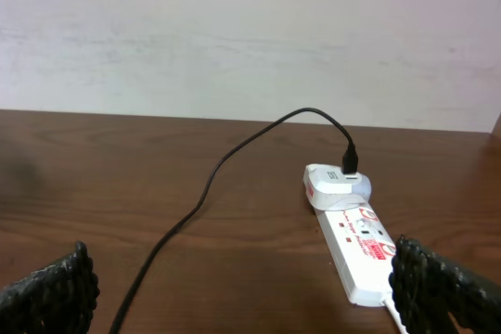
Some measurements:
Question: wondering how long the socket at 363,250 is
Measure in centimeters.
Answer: It comes to about 10.6 centimeters.

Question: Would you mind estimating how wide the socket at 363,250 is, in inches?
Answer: Around 2.5 inches, I'd say.

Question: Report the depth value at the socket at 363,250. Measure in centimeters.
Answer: 29.4 centimeters.

